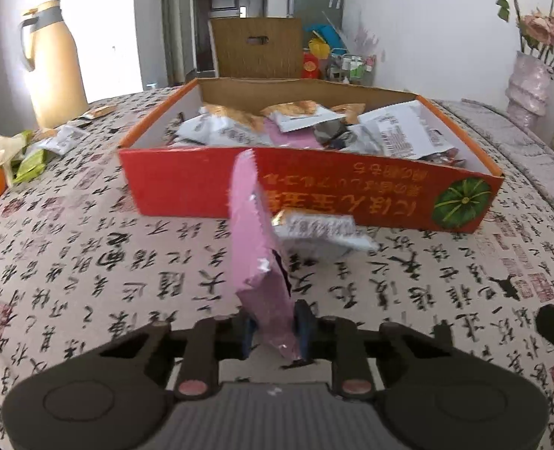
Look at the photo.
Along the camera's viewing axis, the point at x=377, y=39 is 160.4 cm out.
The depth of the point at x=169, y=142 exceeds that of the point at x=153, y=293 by 10.4 cm.
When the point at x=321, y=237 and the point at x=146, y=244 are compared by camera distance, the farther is the point at x=146, y=244.
